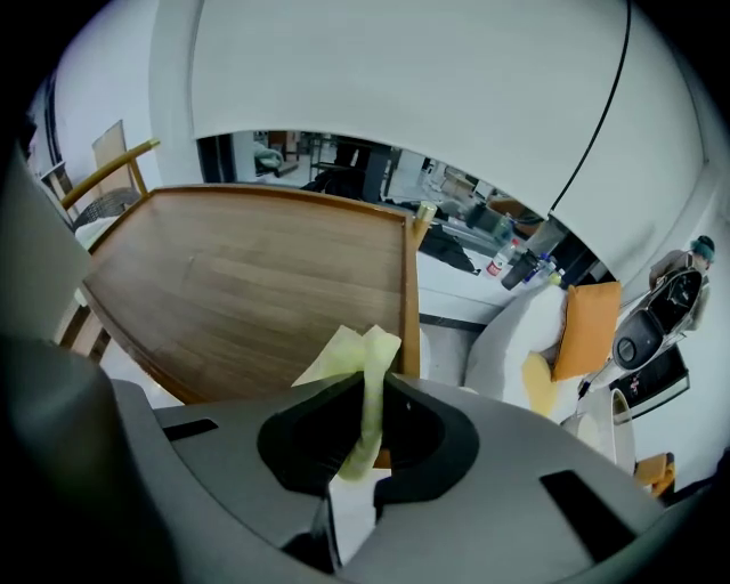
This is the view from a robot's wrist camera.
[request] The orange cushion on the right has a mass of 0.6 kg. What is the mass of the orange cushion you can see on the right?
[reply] 0.6 kg
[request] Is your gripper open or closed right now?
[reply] Closed on something thin
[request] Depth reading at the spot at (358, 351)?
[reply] Roughly 12.1 centimetres from the viewpoint.
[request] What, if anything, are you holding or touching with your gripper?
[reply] The gripper is holding a pale yellow, crumpled piece of cloth or tissue.
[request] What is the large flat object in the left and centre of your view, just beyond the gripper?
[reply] It is a brown wooden tabletop with a raised rim.
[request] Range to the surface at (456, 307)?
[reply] The camera is 82.3 centimetres from the surface at (456, 307).
